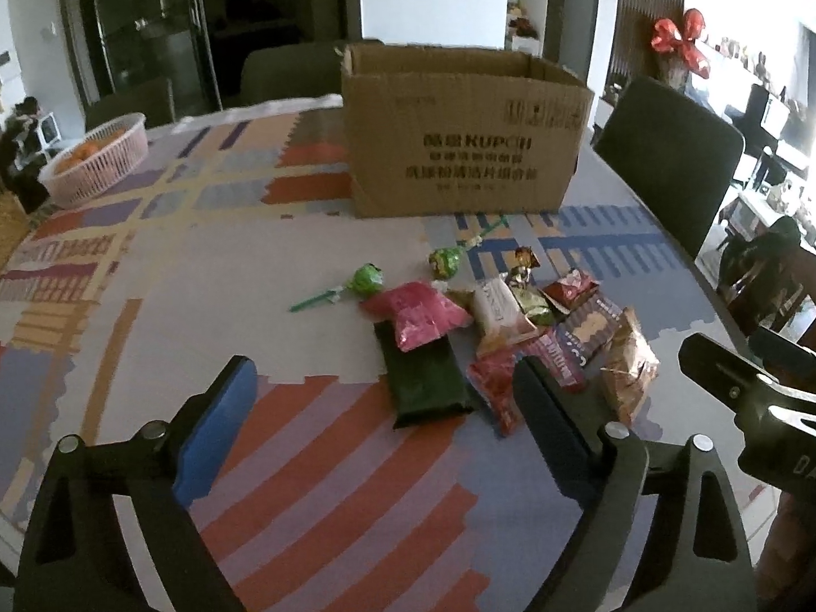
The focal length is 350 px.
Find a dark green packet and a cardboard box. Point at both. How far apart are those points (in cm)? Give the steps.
Dark green packet: at (427, 388), depth: about 20.9 cm
Cardboard box: at (452, 129), depth: about 28.1 cm
Offset across the image: about 19.8 cm
Depth offset = 28.1 - 20.9 = 7.2 cm
Distance = sqrt(offset across the image^2 + depth offset^2) = sqrt(19.8^2 + 7.2^2) = 21.1 cm
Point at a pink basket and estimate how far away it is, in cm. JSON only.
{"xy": [124, 157], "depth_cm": 46.4}
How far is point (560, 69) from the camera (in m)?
0.302
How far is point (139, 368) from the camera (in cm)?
22.6
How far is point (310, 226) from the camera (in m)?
0.349
